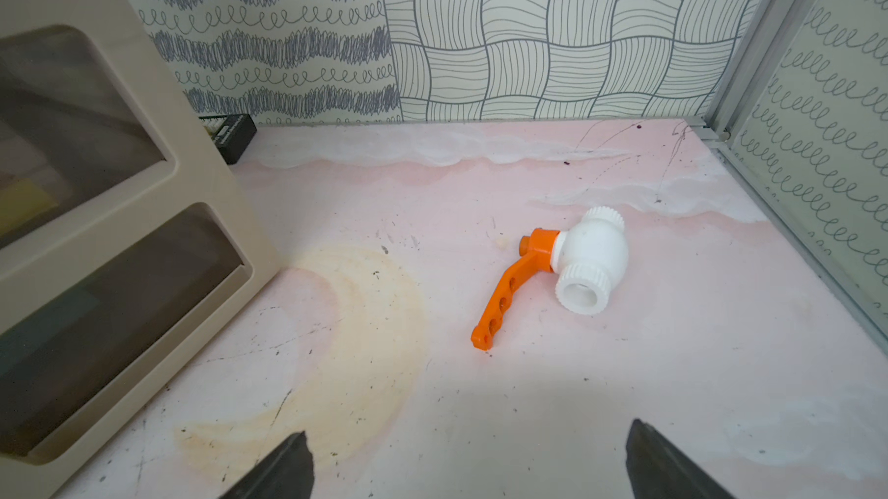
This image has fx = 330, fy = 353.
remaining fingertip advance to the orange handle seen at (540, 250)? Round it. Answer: The orange handle seen at (540, 250): 14 cm.
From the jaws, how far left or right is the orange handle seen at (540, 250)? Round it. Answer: That's 5 cm right.
